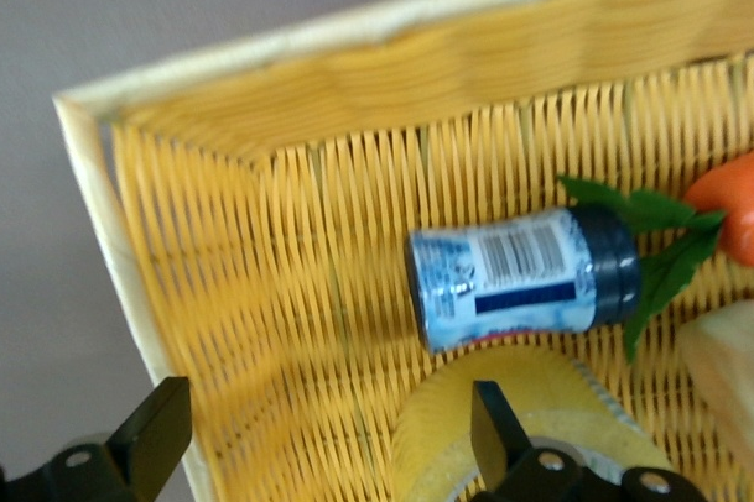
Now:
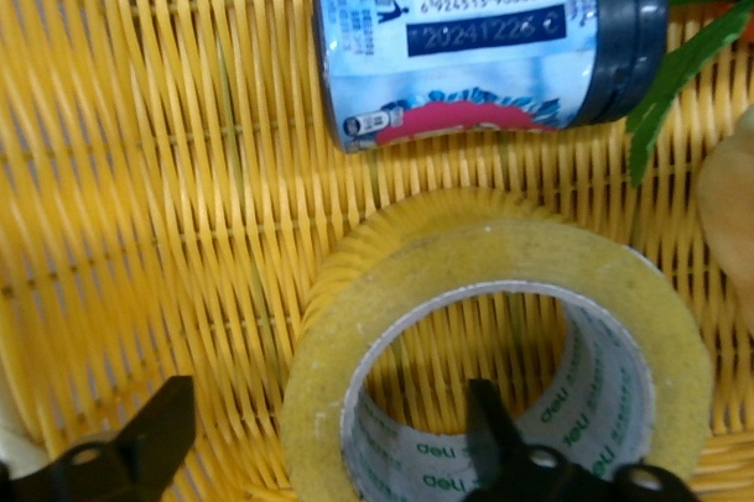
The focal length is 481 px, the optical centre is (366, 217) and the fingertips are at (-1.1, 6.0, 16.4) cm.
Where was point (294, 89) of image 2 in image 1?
[383, 285]
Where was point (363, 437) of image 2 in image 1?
out of view
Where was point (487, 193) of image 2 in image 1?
[523, 347]
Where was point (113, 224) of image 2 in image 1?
[263, 386]
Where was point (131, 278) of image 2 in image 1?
[275, 420]
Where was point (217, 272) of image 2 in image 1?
[329, 406]
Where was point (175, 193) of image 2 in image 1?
[299, 356]
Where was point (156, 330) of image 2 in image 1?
[288, 450]
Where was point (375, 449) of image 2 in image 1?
out of view
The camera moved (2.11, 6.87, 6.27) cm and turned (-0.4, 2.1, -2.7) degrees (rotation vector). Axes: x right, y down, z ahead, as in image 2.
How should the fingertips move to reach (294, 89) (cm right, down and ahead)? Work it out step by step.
Match in image 1: (383, 285)
Lens distortion: small
Corrected for the turn = (383, 285) rotated by (0.4, -2.1, 2.7) degrees = (362, 282)
Disparity in y = 282 − 89 = 193 px
Pixels from centre = 282 − 217 = 65 px
Depth = (focal length × move down − pixels from centre × move ahead) / disparity = (481 × 6.87 − 65 × 6.27) / 193 = (3304.47 − 407.55) / 193 = 2896.92 / 193 = 15.0 cm
Right of the camera = (x − centre x) × depth / focal length = (294 − 366) × 15.0 / 481 = -2.2 cm
Down from the camera = (y − centre y) × depth / focal length = (89 − 217) × 15.0 / 481 = -4.0 cm
Offset = (right, down, depth) − fingertips = (-2.2, -4.0, 15.0) − (-1.1, 6.0, 16.4) = (-1.1, -10.0, -1.4) cm
Between the fingers? no
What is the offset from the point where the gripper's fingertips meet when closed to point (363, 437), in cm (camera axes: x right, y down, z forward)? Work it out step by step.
Match in image 1: out of view, so can't triangulate
Depth ≈ 14.7 cm
Right of the camera = (x − centre x) × depth / focal length = (363 − 366) × 14.7 / 481 = -0.1 cm
Down from the camera = (y − centre y) × depth / focal length = (437 − 217) × 14.7 / 481 = 6.7 cm
Offset = (right, down, depth) − fingertips = (-0.1, 6.7, 14.7) − (-1.1, 6.0, 16.4) = (1.0, 0.7, -1.7) cm
Between the fingers? yes
